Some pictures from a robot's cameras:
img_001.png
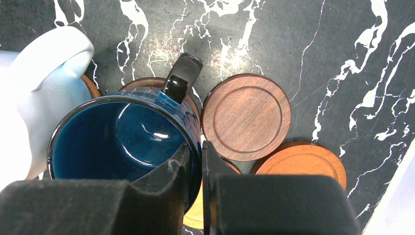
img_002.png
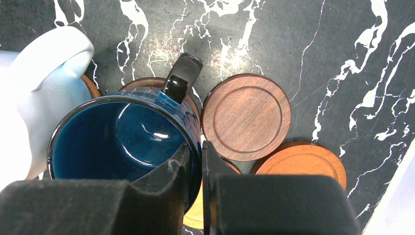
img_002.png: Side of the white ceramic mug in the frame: left.
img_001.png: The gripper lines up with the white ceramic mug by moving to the left.
